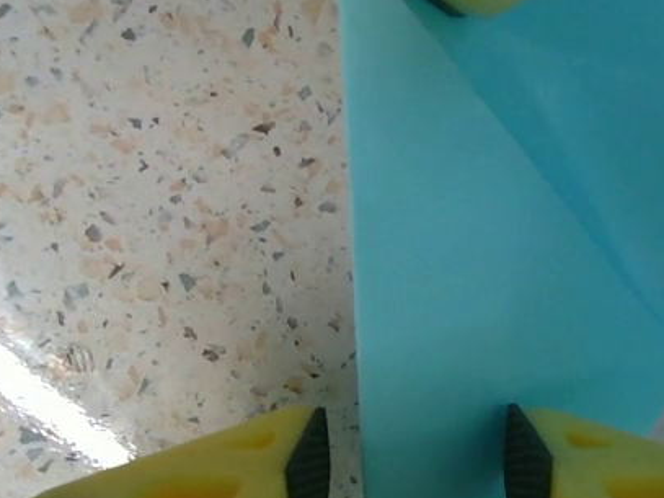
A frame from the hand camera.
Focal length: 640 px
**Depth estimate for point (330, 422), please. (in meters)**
0.111 m.

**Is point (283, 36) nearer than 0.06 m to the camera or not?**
No.

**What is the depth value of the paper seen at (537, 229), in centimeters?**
10.5 cm.

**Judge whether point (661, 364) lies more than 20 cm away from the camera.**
No.

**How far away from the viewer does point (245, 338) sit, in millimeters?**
110 mm.

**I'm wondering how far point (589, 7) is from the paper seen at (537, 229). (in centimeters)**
4.2 cm.

